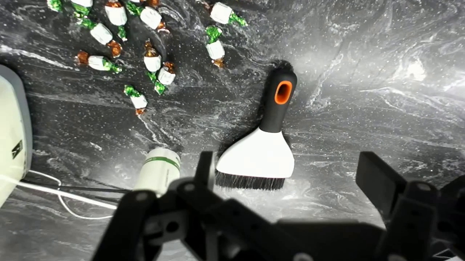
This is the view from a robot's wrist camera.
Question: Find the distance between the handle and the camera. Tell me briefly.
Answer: The handle lies at roughly 0.362 meters from the camera.

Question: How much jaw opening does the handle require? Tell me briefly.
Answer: The real width of the handle is roughly 0.033 meters.

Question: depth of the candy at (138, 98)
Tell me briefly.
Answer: In this image, the depth of the candy at (138, 98) is roughly 0.401 meters.

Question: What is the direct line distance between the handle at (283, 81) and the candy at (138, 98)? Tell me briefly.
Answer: Measured point to point, the handle at (283, 81) and the candy at (138, 98) are 0.216 meters apart.

